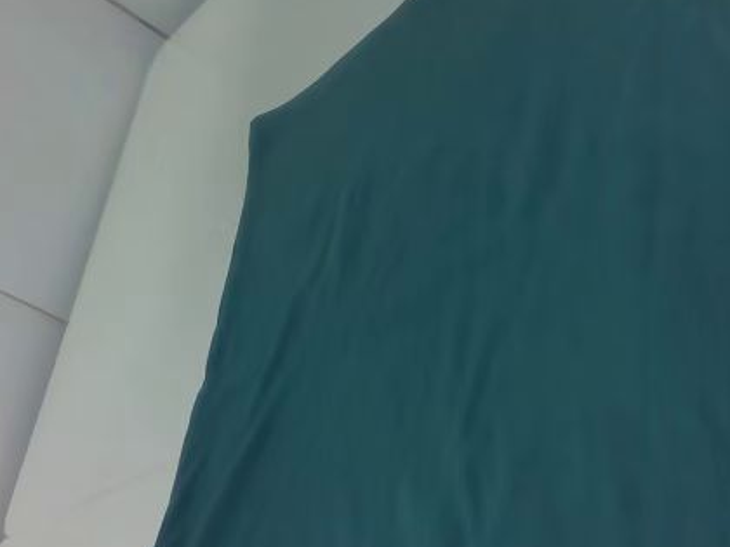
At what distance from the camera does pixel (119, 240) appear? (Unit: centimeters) Measured from the camera, pixel (119, 240) is 101.8 cm away.
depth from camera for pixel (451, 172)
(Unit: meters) From the lens, pixel (451, 172) is about 0.575 m away.
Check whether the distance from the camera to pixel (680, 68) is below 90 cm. yes
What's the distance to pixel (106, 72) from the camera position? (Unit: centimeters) Relative to the camera, pixel (106, 72) sits at a depth of 118.4 cm.
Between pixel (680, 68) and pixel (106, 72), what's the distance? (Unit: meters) As the crow flies, pixel (680, 68) to pixel (106, 72) is 0.850 m.
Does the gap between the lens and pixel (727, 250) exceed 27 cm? yes
